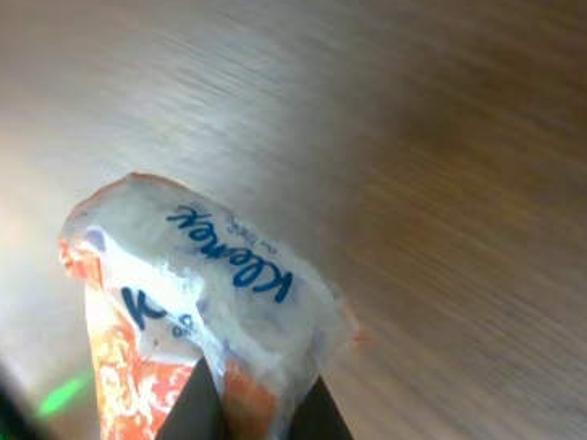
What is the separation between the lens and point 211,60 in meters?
0.130

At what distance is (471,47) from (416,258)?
0.046 m

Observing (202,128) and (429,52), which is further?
(202,128)

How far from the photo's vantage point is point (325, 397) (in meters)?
0.078

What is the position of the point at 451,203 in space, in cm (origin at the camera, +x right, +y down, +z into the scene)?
(3.1, -0.3, 10.5)

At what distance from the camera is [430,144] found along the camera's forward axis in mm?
102

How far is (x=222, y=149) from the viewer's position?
0.464 feet

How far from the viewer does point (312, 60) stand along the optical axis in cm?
11.1

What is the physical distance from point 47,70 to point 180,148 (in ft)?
0.240

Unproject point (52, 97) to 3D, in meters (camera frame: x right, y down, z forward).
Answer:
(-0.091, -0.046, 0.190)

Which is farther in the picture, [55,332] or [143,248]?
[55,332]

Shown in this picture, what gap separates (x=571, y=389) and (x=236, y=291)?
7.0cm

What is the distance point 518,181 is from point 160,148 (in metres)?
0.104

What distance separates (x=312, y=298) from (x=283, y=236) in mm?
56

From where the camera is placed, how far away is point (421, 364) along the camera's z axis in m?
0.129

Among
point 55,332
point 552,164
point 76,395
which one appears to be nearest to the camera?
point 552,164

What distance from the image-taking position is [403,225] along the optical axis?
115 mm

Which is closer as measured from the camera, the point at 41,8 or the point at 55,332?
the point at 41,8

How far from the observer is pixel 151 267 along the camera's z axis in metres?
0.090

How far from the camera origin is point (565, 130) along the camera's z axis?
87mm

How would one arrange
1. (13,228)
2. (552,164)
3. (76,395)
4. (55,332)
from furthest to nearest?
(76,395) → (55,332) → (13,228) → (552,164)

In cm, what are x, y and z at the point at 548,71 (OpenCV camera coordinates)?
(4.0, -2.3, 8.5)
